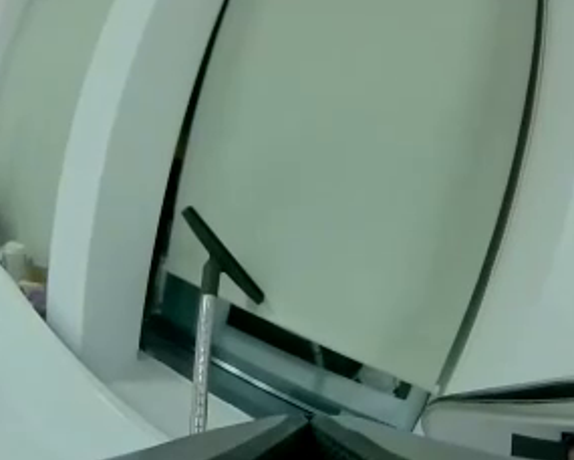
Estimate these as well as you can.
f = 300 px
Who's closer to the camera, the spot at (202,350) or the spot at (333,384)? -> spot at (202,350)
i need the depth for the spot at (476,39)
(Unit: cm) -> 51.5
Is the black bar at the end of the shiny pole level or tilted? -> The black bar is tilted, with its left end higher than its right.
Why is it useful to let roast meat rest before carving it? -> Resting helps the meat keep more of its juices when it is cut.
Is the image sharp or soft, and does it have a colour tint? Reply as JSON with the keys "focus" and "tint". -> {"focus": "soft", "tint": "greenish"}
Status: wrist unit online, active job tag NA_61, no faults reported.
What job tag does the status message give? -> The job tag is NA_61.
Please report the distance between the lens and the spot at (450,265). (Unit: cm) -> 53.2
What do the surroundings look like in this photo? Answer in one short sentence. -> It looks like an indoor space with smooth, pale walls and panels.
